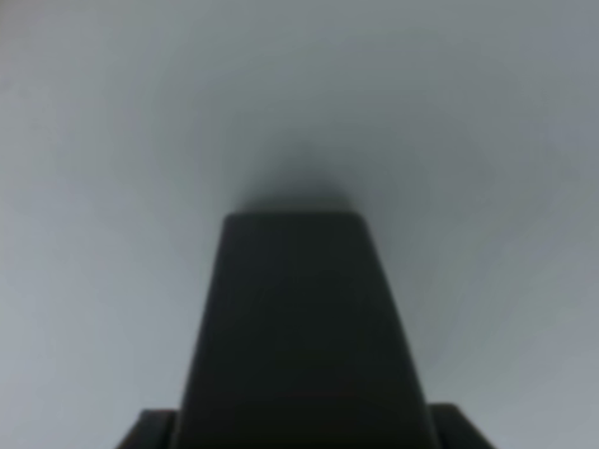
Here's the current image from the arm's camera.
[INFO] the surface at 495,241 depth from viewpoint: 0.19 metres
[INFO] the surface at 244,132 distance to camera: 0.18 metres
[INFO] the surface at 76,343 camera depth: 0.20 metres
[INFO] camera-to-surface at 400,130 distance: 0.18 metres
